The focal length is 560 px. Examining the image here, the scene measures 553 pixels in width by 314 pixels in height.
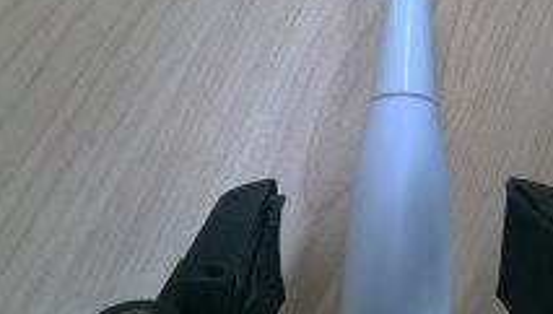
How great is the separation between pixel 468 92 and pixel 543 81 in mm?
21

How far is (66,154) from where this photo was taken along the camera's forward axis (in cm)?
15.1

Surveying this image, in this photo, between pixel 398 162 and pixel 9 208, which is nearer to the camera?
pixel 398 162

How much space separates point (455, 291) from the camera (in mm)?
136

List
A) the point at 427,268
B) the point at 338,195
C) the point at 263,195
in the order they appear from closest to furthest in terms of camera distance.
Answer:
the point at 263,195
the point at 427,268
the point at 338,195

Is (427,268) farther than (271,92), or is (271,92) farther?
(271,92)

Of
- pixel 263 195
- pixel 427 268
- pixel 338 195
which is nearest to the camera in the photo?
pixel 263 195

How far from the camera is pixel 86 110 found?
15.3 cm

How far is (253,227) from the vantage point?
0.285 feet

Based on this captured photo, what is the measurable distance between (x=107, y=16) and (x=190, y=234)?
6.4cm

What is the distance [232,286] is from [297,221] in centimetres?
7.2

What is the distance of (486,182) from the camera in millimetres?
141

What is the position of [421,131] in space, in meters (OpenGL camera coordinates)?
(0.033, 0.006, -0.126)

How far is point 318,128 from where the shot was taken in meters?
0.147

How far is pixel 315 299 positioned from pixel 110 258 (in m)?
0.052

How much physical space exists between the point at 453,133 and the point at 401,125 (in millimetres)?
25

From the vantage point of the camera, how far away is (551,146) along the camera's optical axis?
142mm

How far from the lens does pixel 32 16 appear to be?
160 mm

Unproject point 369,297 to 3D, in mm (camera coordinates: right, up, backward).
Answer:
(20, -30, -118)

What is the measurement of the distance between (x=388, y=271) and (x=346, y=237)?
0.014 meters

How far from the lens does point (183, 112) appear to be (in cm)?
15.1

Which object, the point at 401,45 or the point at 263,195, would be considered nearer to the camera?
the point at 263,195

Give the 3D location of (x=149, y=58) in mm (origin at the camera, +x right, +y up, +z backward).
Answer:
(-33, 26, -155)
